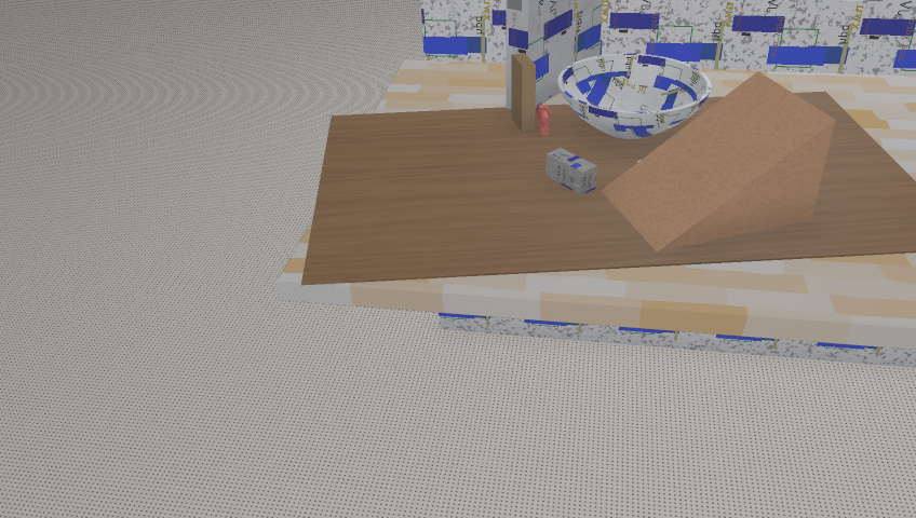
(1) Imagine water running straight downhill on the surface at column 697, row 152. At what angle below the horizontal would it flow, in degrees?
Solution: 33
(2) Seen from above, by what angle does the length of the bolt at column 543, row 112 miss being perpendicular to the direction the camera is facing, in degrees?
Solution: 87
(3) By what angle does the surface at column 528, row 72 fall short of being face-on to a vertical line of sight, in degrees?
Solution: 90
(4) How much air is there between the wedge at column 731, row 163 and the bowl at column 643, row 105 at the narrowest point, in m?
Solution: 0.043
